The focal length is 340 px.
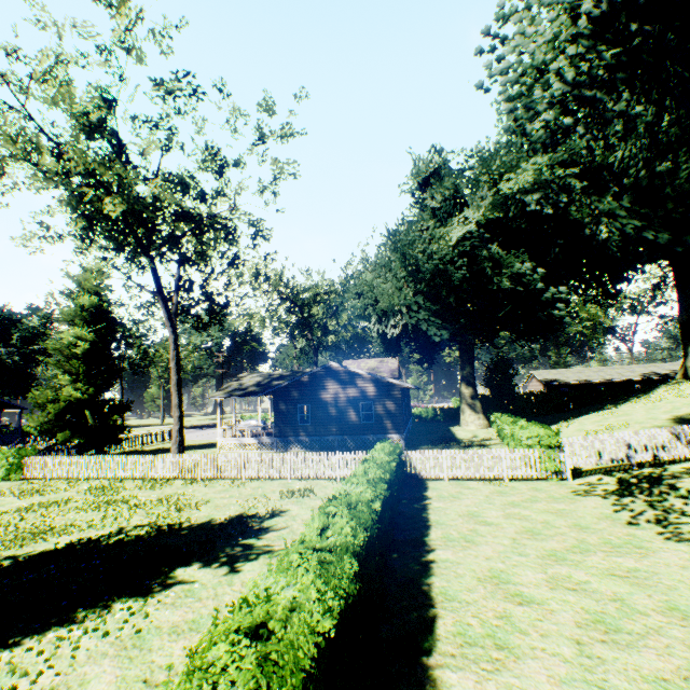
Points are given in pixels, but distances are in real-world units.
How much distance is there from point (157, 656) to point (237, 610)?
3436mm

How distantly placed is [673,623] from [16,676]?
34.9 ft

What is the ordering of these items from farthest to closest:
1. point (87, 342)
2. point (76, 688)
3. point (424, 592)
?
point (87, 342) > point (424, 592) > point (76, 688)

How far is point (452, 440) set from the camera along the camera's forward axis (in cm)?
2839

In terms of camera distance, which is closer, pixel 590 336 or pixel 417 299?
pixel 417 299

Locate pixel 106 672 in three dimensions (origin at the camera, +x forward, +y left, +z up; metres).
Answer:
(5.35, 3.70, -5.08)

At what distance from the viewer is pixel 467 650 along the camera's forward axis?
213 inches

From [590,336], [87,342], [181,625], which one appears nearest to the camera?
[181,625]

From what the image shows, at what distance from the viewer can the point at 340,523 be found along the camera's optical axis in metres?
6.55

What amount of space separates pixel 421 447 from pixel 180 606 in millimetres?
20429

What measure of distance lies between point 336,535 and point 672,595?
6.54 m

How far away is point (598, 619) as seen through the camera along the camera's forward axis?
5984mm

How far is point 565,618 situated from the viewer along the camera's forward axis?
238 inches

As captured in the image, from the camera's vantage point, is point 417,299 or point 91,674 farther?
point 417,299

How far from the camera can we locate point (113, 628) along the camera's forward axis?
642 cm

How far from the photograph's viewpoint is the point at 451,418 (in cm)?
4809

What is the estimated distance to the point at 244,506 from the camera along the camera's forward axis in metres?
13.4

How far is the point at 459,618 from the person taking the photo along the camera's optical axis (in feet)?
20.3

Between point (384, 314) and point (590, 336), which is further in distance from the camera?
point (590, 336)

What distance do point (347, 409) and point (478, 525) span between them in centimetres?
1651

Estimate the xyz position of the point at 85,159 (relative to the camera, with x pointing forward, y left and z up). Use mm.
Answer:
(17000, 12777, 9164)

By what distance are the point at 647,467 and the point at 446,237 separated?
17348 millimetres

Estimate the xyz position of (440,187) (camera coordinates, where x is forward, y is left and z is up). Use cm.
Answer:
(2894, -800, 1325)
